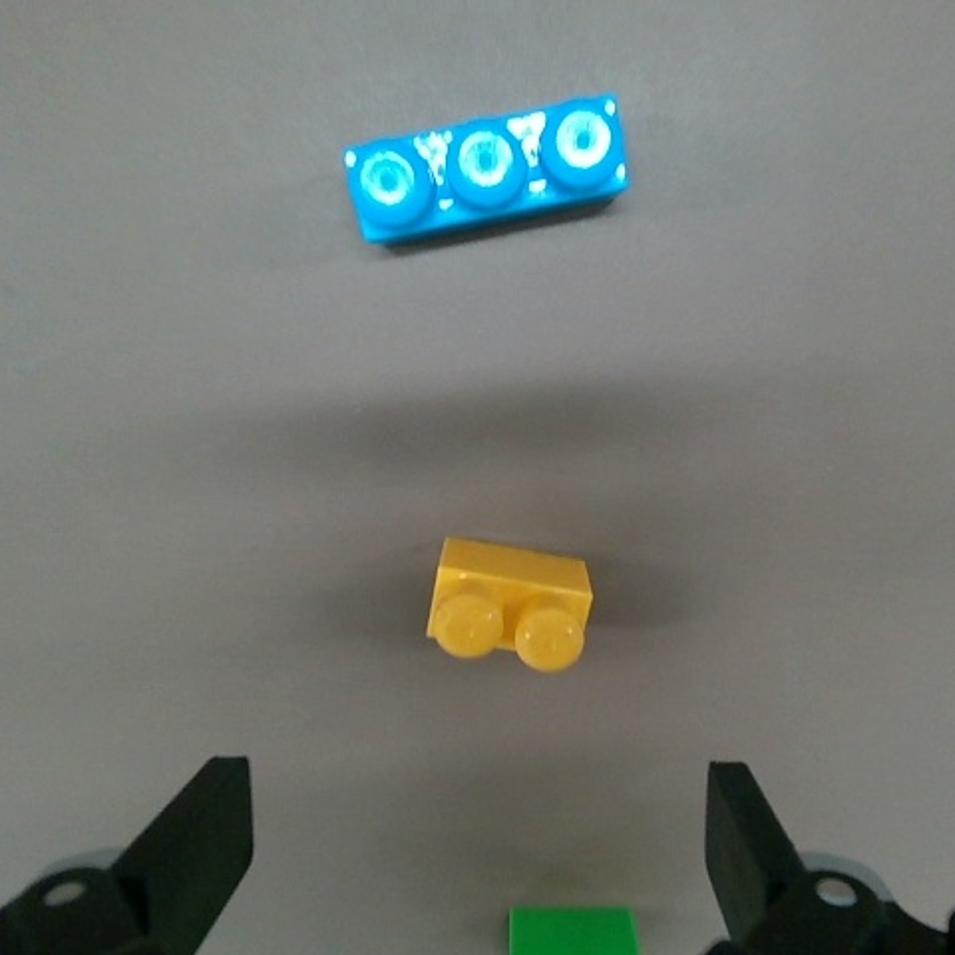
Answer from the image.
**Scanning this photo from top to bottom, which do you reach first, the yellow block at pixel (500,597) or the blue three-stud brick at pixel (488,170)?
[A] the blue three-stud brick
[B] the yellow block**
[A] the blue three-stud brick

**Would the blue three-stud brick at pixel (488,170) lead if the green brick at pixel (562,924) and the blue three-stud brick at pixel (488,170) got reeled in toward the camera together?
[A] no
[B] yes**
[B] yes

